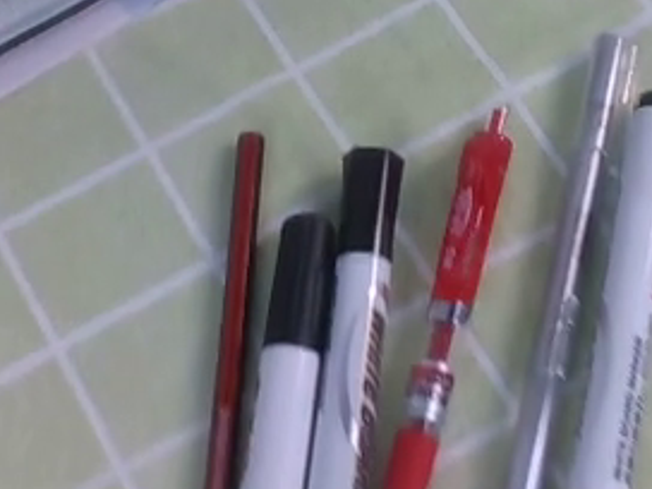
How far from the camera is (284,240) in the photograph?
38.1 centimetres

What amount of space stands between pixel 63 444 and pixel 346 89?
0.410 ft

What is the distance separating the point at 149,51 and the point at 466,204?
0.107m

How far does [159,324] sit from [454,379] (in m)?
0.081

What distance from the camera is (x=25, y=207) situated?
405 millimetres

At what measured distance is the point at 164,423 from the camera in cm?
37.8

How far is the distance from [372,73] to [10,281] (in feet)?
0.382

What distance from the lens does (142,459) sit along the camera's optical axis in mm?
375

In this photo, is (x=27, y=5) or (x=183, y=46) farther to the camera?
(x=183, y=46)

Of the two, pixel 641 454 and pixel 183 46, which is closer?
pixel 641 454

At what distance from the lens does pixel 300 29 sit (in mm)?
418

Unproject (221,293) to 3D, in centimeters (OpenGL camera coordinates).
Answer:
(-2.8, -1.3, -39.0)

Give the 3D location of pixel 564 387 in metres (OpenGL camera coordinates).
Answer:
(0.060, -0.036, -0.369)

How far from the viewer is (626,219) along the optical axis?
0.375 meters

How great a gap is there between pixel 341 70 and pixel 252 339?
0.084m

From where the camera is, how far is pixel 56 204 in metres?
0.404

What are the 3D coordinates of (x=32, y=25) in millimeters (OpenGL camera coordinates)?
(-80, 60, -397)

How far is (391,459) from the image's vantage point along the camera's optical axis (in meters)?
0.361

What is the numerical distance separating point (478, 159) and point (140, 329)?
0.331 ft

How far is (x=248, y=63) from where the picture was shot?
1.363ft
